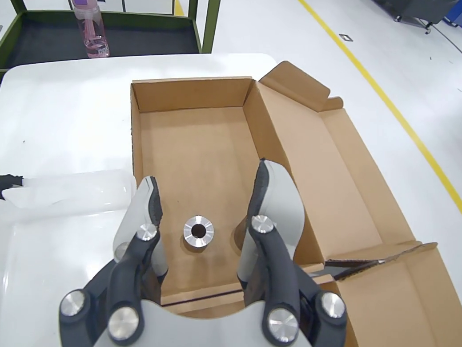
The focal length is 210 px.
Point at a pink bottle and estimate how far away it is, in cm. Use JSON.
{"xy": [86, 9], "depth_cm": 57.6}
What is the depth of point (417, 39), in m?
2.309
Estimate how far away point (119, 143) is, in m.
0.366
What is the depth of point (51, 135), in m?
0.357
